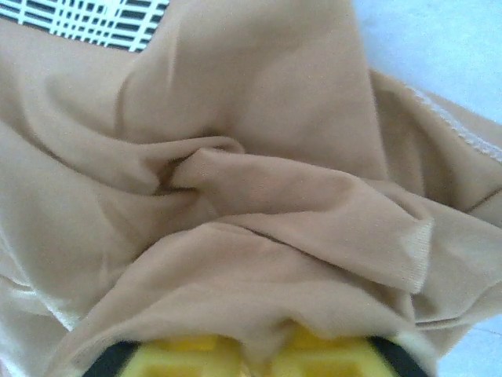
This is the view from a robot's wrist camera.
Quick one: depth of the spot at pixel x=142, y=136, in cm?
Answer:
The camera is 9.4 cm from the spot at pixel x=142, y=136.
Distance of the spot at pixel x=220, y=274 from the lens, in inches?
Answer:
The depth is 3.1 in.
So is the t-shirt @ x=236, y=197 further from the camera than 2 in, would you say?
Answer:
yes
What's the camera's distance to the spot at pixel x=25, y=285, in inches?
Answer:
It's about 4.8 in away.
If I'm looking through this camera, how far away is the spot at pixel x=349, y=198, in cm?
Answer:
About 8.2 cm.
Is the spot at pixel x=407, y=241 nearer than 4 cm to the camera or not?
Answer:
no
